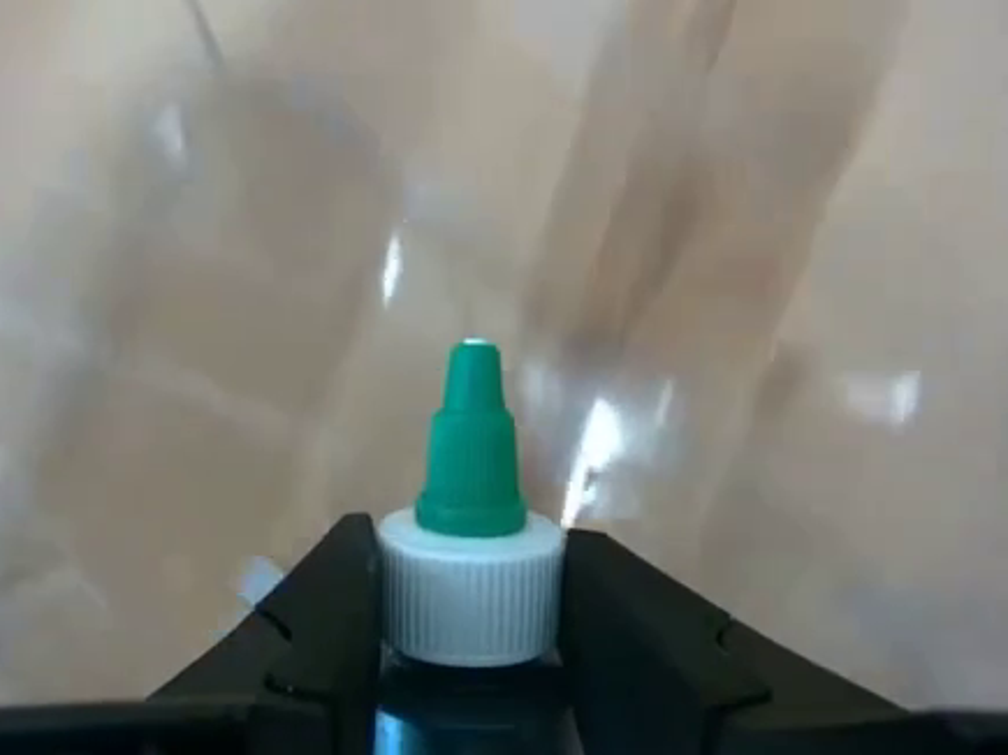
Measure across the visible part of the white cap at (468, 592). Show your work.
Real span ≈ 1.5 cm
Edges: (464, 666), (471, 539)
Apparent span = √((471 − 464)² + (666 − 539)²) = 127 px
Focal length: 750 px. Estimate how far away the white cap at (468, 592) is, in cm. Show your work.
Distance from the camera = focal length × real span ÷ apparent span = 750 × 1.5 ÷ 127 = 8.9 cm
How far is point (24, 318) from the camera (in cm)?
17.6
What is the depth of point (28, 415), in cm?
17.6
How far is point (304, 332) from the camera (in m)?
0.18
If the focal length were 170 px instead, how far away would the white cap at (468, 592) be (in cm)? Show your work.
Distance from the camera = focal length × real span ÷ apparent span = 170 × 1.5 ÷ 127 = 2.0 cm
